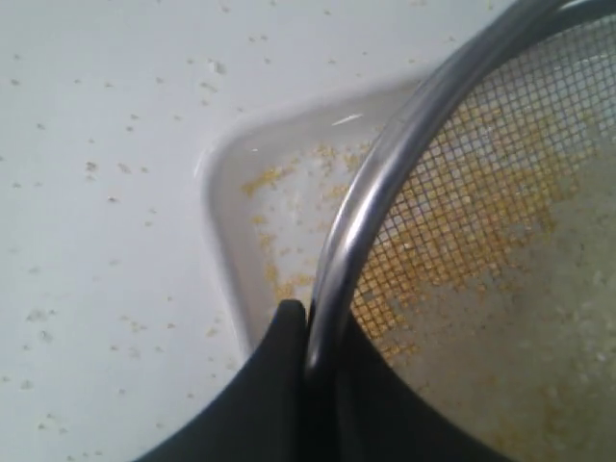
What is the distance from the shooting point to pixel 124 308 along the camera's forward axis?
0.603ft

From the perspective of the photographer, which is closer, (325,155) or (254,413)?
(254,413)

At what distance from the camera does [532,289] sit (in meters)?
0.181

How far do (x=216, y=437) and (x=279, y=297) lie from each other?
0.412 feet

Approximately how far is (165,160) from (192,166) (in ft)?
0.034

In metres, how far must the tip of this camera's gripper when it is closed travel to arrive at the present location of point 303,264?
0.071

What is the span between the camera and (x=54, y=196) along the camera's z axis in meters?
0.177

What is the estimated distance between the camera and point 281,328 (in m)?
0.099

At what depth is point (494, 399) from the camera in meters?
0.180

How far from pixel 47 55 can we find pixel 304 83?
0.308ft

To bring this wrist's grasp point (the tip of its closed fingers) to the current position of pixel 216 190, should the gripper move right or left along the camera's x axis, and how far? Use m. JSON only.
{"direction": "left", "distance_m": 0.037}

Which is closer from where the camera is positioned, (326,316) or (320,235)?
(326,316)

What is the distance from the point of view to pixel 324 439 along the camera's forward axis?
0.086 metres

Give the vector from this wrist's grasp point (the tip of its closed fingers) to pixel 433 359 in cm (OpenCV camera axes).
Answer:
(4.5, 2.4, 5.8)

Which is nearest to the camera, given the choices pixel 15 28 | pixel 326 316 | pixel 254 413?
pixel 254 413

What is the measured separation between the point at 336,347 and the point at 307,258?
0.099 metres

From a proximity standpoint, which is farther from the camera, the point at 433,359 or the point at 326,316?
the point at 433,359

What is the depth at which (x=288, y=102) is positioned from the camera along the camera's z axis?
0.181 m

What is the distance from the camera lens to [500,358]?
0.181 meters

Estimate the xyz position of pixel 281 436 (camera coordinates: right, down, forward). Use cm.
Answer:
(-0.3, 3.0, 6.4)

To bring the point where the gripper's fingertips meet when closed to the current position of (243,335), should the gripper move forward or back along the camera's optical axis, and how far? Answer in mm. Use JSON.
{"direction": "forward", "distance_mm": 66}

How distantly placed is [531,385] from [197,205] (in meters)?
0.144

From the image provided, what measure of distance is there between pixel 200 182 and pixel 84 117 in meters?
0.048

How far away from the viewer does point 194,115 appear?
0.181m

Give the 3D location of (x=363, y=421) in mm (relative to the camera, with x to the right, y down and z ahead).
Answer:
(8, 30, 68)

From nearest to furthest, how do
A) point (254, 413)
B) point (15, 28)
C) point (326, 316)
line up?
point (254, 413), point (326, 316), point (15, 28)

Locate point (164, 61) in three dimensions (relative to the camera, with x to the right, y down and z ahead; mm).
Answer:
(-54, -56, 179)
